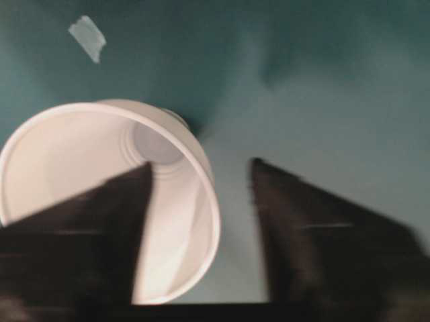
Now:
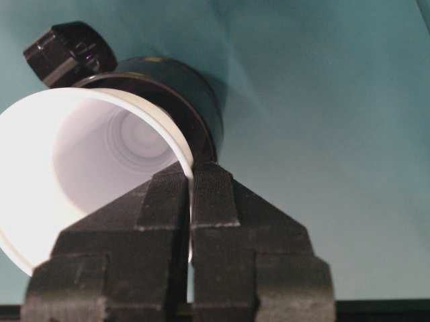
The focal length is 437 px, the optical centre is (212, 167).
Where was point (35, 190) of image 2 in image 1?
out of view
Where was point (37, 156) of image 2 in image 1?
out of view
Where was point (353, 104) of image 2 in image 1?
out of view
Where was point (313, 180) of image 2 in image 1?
out of view
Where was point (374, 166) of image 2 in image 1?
out of view
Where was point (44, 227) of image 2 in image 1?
out of view
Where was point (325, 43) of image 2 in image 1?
out of view
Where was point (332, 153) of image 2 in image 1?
out of view
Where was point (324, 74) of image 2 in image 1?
out of view
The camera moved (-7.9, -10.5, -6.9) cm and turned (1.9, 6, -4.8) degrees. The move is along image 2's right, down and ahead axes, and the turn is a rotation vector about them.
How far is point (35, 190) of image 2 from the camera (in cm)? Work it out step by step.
Same point in image 1: out of view, so can't triangulate
Depth by eye ≈ 16.7 cm
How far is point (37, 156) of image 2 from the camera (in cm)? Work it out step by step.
Same point in image 1: out of view, so can't triangulate
Depth by eye ≈ 16.6 cm
